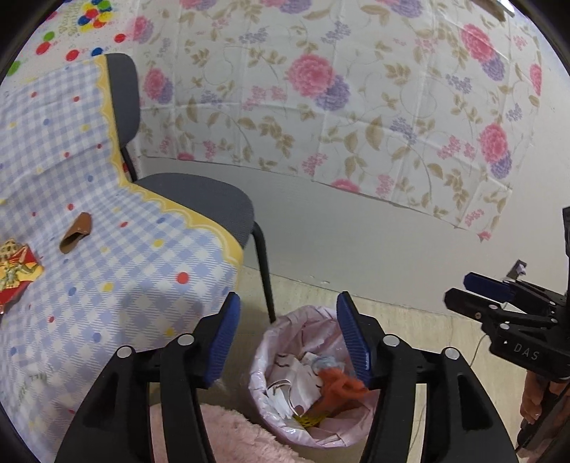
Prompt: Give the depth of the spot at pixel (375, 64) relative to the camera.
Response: ~33.2 centimetres

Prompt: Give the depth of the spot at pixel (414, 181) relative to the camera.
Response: ~47.4 centimetres

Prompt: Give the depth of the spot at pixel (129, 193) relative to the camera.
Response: ~35.2 centimetres

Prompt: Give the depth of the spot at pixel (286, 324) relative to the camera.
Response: ~38.9 centimetres

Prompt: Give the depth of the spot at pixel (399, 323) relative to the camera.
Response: ~71.4 centimetres

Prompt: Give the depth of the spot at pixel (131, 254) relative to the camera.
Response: ~23.0 centimetres

